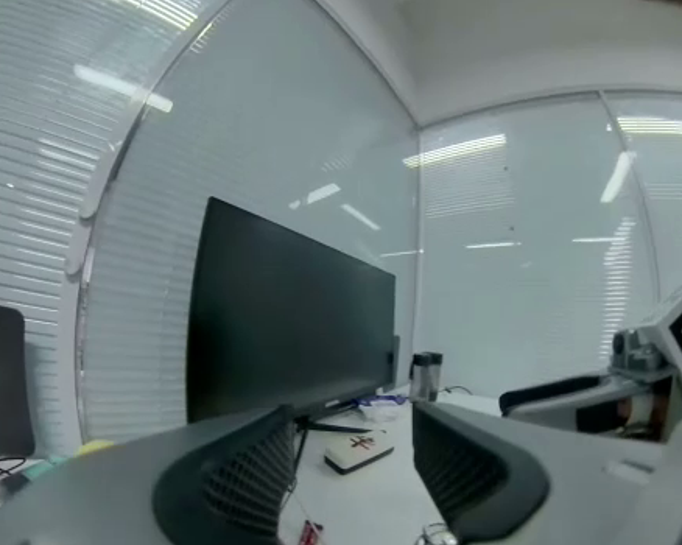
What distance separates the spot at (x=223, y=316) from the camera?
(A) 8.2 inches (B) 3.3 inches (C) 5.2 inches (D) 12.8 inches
D
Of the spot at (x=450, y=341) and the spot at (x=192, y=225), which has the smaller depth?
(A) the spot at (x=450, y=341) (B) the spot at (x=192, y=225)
B
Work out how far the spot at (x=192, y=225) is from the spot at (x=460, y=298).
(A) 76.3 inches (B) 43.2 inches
B
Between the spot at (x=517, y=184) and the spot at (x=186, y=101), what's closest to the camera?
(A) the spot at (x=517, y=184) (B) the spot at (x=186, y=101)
B
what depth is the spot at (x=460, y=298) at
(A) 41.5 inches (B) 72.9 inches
A
